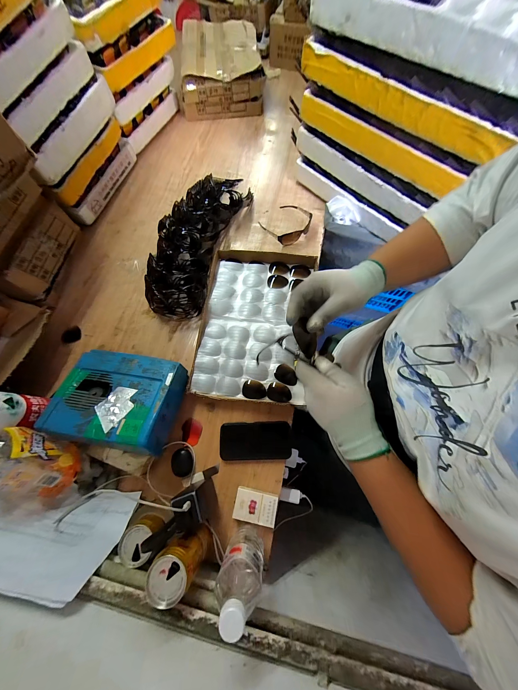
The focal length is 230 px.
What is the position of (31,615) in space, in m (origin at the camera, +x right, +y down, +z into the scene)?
(-0.308, 0.367, 0.314)

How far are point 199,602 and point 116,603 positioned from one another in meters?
0.123

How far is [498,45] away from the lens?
1.224 ft

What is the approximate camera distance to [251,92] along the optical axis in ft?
3.054

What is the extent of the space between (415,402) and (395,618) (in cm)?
52.7

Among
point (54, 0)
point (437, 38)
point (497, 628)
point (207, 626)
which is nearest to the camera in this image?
point (497, 628)

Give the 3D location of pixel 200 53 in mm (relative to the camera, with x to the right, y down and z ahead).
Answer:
(-224, -1109, 881)

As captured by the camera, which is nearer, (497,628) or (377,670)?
(497,628)

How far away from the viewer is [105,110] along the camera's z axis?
71.1cm

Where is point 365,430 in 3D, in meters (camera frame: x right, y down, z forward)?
(0.132, 0.107, 0.287)

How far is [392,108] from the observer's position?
51.8 cm

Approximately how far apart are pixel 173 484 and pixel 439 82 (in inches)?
39.17

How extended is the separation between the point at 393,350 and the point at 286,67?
1545 mm

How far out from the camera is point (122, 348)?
0.646 metres

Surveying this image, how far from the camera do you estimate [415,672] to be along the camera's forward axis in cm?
32.7

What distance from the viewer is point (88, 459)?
0.516 meters

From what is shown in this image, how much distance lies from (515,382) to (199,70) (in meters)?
1.329

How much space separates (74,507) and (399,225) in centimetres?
106.1

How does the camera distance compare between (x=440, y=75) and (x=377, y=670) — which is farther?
(x=440, y=75)

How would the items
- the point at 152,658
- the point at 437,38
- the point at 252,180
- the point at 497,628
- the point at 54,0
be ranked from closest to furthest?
the point at 497,628
the point at 152,658
the point at 437,38
the point at 54,0
the point at 252,180

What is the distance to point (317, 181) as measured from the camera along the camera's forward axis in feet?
2.531

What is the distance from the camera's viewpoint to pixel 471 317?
0.227 m

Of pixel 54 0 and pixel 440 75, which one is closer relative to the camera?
pixel 440 75
